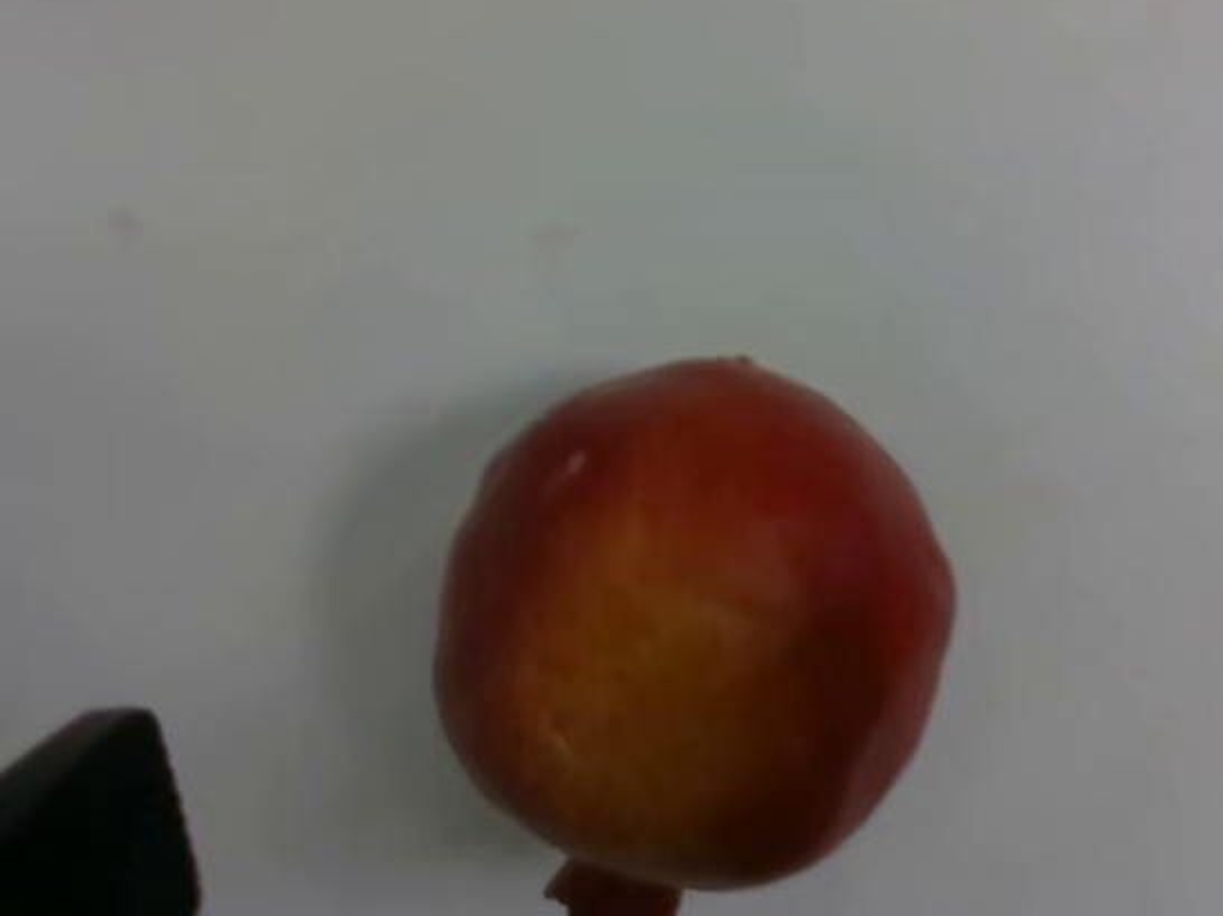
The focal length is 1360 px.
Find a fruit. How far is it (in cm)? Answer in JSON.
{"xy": [695, 625], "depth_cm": 17.3}
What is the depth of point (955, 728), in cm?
23.6
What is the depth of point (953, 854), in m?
0.235
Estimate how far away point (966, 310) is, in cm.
23.8
